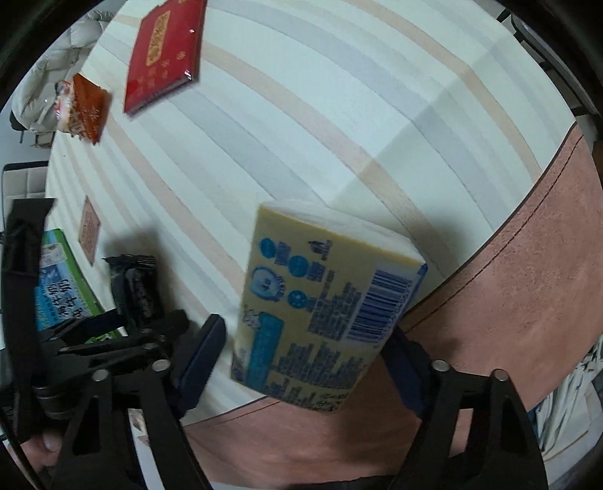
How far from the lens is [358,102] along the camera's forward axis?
0.285 ft

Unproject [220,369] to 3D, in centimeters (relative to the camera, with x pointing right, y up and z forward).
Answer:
(-6.3, -9.2, 16.2)

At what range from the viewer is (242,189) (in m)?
0.113

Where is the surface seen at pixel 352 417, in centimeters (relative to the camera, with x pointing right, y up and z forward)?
(4.1, -12.5, 14.5)

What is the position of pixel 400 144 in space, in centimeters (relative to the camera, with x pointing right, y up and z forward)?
(4.5, 4.9, 8.9)

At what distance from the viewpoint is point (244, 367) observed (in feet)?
0.290

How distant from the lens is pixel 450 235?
9.4 cm

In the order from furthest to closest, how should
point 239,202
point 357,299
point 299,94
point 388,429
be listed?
1. point 388,429
2. point 239,202
3. point 299,94
4. point 357,299

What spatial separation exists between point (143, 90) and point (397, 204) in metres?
0.176

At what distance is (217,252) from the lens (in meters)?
0.128

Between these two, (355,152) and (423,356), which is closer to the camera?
(423,356)

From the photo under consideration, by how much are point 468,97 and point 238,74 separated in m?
0.120

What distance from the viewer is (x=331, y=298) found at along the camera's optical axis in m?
0.071

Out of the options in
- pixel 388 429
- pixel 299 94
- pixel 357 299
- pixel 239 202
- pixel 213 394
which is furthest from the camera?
pixel 213 394

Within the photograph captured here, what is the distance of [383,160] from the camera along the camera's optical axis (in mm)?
93

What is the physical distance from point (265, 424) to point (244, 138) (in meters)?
0.227

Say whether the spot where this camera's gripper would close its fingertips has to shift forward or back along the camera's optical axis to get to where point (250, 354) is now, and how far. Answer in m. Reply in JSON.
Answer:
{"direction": "back", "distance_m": 0.045}

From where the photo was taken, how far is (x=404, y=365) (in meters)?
0.076

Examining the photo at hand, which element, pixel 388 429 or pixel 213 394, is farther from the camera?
pixel 213 394

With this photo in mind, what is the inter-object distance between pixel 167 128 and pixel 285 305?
131 mm

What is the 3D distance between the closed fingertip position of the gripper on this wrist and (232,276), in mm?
46

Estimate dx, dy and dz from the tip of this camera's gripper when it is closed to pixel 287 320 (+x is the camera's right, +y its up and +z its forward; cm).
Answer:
(-0.5, 1.4, -5.3)

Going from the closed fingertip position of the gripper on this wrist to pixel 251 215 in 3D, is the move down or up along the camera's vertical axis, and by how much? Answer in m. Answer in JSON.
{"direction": "up", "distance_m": 0.057}

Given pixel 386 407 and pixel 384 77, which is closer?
pixel 384 77

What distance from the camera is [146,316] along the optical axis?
0.138m

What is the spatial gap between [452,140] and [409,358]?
97 millimetres
